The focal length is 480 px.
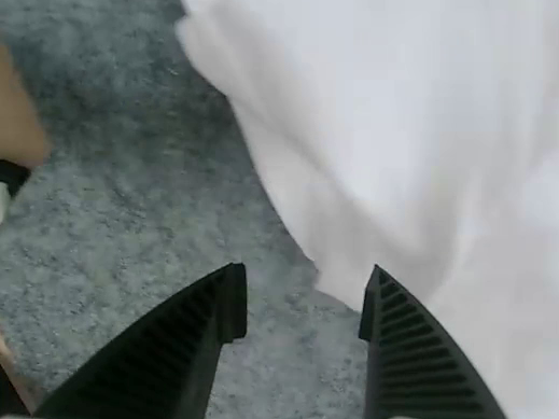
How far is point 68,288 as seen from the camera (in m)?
0.189

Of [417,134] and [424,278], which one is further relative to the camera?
[424,278]

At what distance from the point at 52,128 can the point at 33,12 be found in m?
0.034

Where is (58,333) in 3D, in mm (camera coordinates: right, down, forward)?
(-92, 52, 204)

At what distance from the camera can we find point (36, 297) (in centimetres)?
19.2

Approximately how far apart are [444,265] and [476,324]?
0.033m

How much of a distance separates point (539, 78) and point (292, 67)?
69 millimetres

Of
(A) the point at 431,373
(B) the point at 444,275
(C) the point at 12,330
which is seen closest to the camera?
(A) the point at 431,373

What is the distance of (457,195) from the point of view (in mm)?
158

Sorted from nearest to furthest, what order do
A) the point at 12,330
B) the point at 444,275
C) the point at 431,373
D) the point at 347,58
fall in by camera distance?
the point at 431,373, the point at 347,58, the point at 444,275, the point at 12,330

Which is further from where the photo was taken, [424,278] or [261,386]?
[261,386]

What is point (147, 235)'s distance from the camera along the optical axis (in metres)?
0.173

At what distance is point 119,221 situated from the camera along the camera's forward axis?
171 mm

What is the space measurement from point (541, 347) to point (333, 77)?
136mm

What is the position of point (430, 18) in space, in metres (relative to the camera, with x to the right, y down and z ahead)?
(0.040, -0.051, 0.129)

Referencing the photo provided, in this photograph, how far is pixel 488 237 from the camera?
0.165 metres

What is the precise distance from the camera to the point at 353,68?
0.451 feet

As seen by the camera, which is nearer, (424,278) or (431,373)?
(431,373)

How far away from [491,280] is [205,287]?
109 millimetres

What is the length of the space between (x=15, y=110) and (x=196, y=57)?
0.204 feet

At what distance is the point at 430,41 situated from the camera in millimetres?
132

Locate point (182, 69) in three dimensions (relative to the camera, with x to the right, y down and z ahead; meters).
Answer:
(-0.028, -0.040, 0.140)

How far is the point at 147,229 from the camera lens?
0.564 feet
